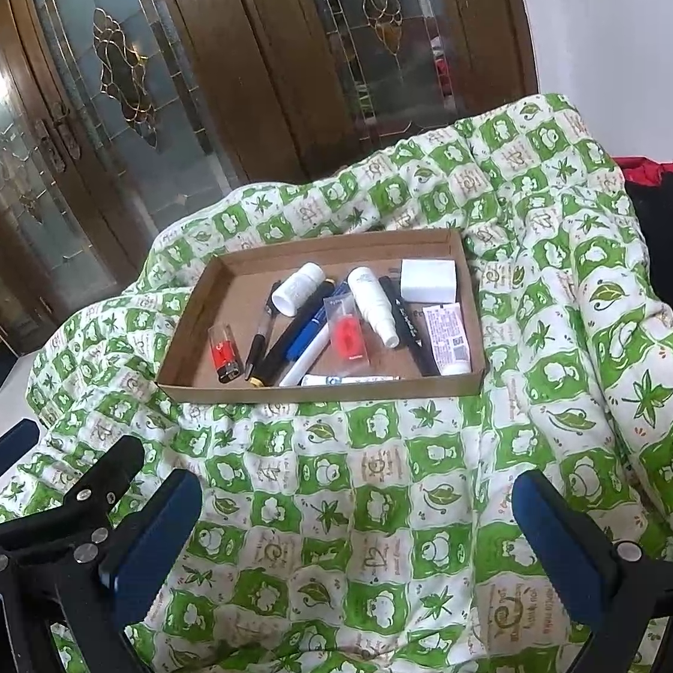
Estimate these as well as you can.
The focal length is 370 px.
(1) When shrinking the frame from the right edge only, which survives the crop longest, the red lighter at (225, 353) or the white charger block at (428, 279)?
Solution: the red lighter
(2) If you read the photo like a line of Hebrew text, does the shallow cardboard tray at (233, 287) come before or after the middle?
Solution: after
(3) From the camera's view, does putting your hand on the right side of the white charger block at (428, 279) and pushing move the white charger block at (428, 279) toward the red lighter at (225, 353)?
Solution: yes
